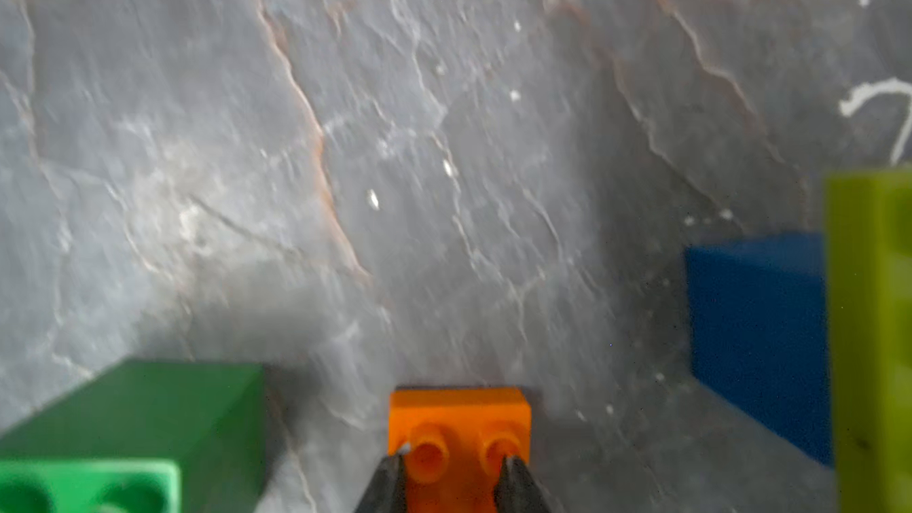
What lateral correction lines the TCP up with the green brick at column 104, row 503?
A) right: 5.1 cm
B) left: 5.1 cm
B
